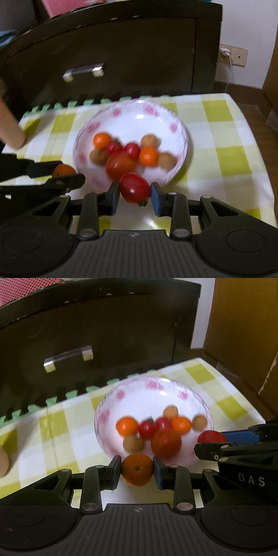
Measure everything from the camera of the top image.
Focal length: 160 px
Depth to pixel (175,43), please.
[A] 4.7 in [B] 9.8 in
B
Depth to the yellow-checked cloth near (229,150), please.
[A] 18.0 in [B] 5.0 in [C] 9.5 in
C
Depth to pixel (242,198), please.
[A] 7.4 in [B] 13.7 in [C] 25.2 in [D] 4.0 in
A
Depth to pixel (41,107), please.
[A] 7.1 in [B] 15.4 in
B
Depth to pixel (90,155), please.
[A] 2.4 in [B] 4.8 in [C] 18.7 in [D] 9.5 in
D
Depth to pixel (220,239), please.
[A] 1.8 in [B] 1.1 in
A
